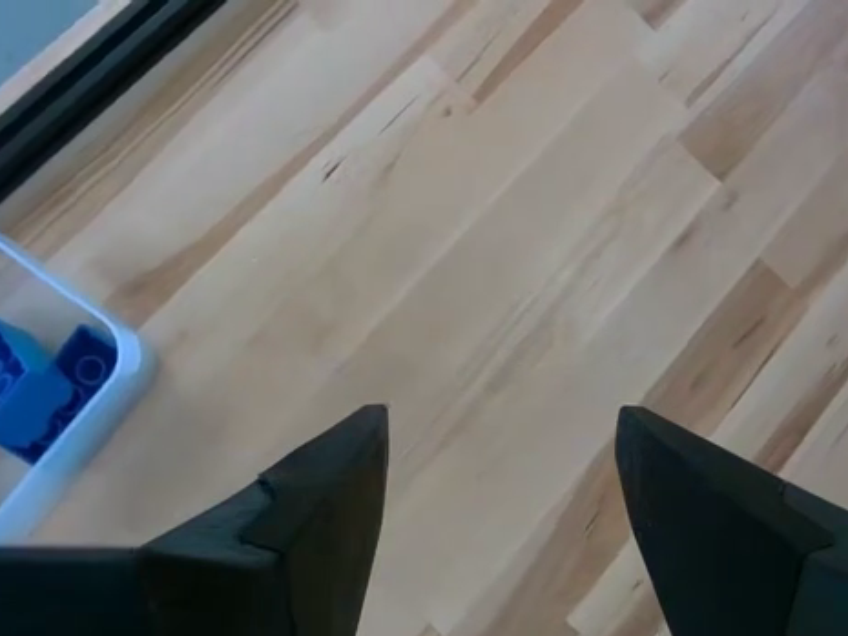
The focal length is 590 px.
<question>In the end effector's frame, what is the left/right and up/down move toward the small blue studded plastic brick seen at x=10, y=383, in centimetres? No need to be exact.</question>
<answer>20 to the left and 5 down</answer>
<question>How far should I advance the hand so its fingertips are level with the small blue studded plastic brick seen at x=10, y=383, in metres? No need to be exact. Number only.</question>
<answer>0.13</answer>
